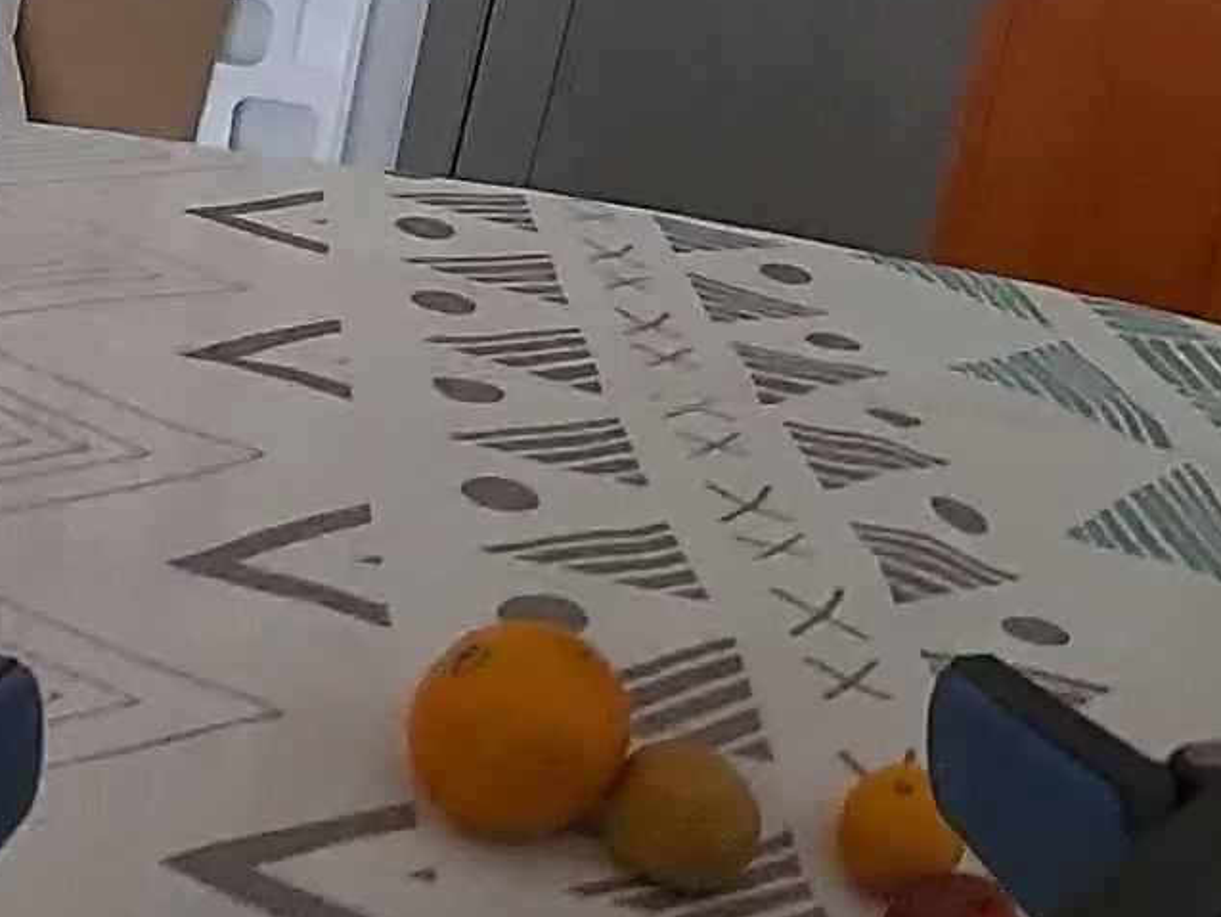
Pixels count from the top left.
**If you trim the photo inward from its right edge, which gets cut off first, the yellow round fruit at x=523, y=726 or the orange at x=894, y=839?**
the orange

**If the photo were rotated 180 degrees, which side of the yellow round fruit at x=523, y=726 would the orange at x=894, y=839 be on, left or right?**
left

